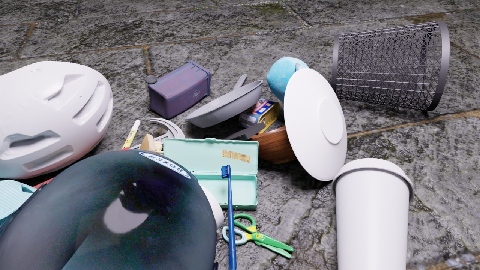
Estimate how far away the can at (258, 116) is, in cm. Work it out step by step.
Edge pixels: (244, 127), (278, 102)
Actual size ≈ 10.3 cm
Size in the image = √((278 − 244)² + (127 − 102)²) = 42 px
Focal length ≈ 340 px
Distance = focal length × actual size ÷ size in the image = 340 × 10.3 ÷ 42 = 83.4 cm
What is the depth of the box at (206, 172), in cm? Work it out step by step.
Edge pixels: (163, 154), (258, 154)
Actual size ≈ 18.2 cm
Size in the image = 258 − 163 = 95 px
Distance = focal length × actual size ÷ size in the image = 340 × 18.2 ÷ 95 = 65.1 cm
